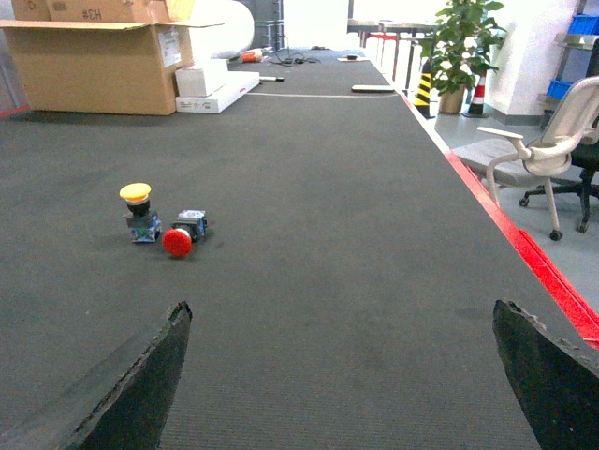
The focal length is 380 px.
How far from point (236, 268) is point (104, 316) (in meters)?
0.156

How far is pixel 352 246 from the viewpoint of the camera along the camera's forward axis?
1.756 ft

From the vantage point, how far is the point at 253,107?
49.64 inches

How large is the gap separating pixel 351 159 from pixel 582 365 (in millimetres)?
795

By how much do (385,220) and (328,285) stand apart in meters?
0.196

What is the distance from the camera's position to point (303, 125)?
1.071m

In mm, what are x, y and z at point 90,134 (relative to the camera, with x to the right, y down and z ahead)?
(-563, -256, 983)

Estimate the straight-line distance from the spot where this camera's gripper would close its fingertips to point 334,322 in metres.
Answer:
0.311

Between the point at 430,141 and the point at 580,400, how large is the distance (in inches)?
38.10

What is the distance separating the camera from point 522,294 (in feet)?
1.471

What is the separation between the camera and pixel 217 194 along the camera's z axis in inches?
26.80

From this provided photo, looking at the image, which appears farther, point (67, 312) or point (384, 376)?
point (67, 312)

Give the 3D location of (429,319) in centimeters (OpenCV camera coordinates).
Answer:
(13.4, 9.4, 40.9)

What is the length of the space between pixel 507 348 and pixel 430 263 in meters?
0.422

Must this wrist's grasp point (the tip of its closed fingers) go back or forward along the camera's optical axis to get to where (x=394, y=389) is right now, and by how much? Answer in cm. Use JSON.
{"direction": "forward", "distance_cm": 23.2}

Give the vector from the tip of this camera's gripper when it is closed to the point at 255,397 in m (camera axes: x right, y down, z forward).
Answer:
(-0.052, 0.120, 0.224)

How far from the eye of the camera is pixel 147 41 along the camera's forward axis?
3.413ft

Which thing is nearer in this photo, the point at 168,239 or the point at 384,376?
the point at 384,376

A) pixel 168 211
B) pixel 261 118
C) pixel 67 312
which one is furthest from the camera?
pixel 261 118

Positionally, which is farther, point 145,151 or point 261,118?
point 261,118

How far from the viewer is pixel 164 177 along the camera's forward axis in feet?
2.446

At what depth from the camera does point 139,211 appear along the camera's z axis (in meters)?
0.508

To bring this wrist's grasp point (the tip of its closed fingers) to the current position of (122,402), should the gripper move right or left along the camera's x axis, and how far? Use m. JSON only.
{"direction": "left", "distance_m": 0.043}

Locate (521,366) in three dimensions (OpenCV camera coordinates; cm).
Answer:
(5.1, 3.2, 8.9)

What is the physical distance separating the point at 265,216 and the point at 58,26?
89.2 centimetres

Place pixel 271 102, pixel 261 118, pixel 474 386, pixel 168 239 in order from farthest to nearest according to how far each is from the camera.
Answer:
pixel 271 102, pixel 261 118, pixel 168 239, pixel 474 386

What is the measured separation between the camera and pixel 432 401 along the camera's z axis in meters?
0.324
